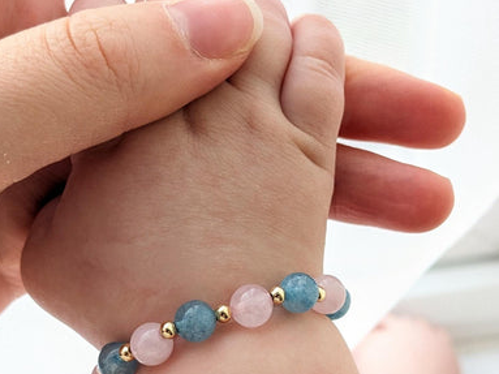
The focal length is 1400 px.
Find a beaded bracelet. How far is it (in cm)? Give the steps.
Location: (206, 322)
Edge pixels: (91, 372), (339, 280)
Apparent size = sqrt((339 - 91)^2 + (372 - 280)^2) = 265 px
True size ≈ 4.8 cm
Depth = focal length * true size / apparent size = 1400 * 4.8 / 265 = 25.4 cm
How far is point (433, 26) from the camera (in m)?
0.32
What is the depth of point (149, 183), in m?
0.26
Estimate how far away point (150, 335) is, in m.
0.25
